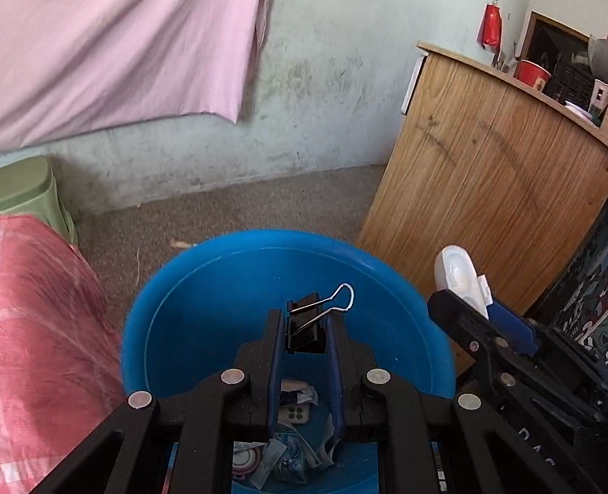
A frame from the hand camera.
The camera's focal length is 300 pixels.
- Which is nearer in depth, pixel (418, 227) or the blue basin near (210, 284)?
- the blue basin near (210, 284)
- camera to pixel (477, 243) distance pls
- 46.6 centimetres
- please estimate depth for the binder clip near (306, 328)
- 11.5 centimetres
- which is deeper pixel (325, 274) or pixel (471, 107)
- pixel (471, 107)
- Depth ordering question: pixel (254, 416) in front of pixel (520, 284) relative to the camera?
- yes
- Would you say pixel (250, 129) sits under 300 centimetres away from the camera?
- yes
